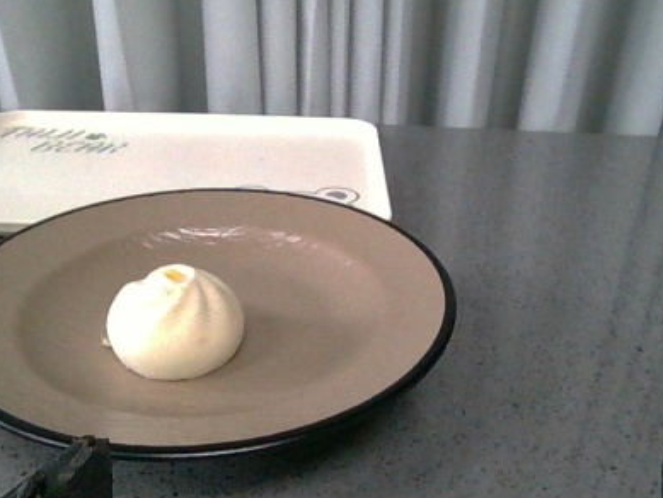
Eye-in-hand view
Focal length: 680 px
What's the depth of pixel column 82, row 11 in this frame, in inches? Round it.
Approximately 28 in
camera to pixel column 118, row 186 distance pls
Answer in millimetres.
Approximately 552 mm
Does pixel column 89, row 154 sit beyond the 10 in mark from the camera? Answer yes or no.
Yes
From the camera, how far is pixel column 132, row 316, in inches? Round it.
Approximately 11 in
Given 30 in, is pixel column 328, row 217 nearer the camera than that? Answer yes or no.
Yes
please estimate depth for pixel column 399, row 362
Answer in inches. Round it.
Approximately 10 in
